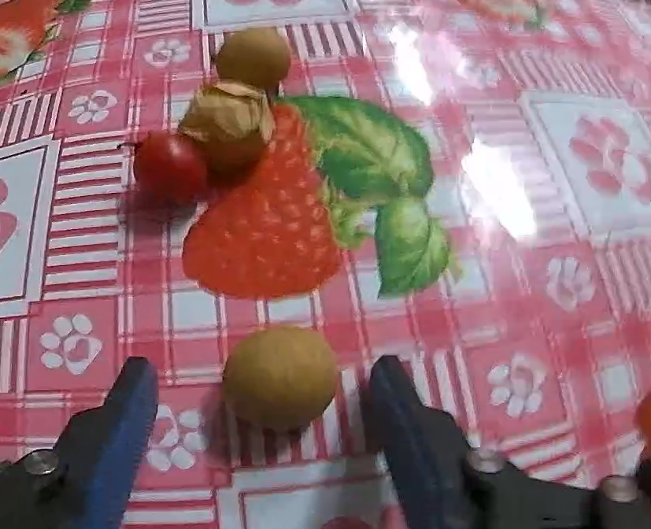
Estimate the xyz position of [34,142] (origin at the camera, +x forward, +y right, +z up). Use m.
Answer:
(0.155, -0.110, 0.046)

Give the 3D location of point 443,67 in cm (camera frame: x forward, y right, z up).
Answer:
(18.5, 5.1, 8.0)

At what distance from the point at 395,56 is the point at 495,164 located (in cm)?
6.3

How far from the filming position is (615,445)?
0.123 metres

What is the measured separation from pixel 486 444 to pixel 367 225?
0.074m

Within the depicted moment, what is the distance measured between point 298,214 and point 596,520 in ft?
0.384

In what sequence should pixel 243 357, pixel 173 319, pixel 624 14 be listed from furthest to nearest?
pixel 624 14 > pixel 173 319 > pixel 243 357

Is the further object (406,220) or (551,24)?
(551,24)

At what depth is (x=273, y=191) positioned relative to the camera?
15.2cm

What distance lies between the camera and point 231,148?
14.0cm

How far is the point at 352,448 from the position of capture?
0.395 ft

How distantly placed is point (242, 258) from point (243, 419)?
0.049 metres

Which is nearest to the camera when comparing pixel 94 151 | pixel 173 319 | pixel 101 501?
pixel 101 501

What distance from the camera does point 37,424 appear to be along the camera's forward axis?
0.114 meters

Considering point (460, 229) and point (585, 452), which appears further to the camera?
point (460, 229)

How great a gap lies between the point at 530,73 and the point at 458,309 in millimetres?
120

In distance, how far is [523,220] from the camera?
15.4 cm

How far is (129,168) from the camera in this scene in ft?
0.500

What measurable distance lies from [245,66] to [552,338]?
0.440 feet

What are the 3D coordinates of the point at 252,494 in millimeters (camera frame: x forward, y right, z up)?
(113, -17, -59)

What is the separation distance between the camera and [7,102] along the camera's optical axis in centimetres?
16.5

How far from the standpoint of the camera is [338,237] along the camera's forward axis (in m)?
0.147

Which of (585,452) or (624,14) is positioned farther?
(624,14)
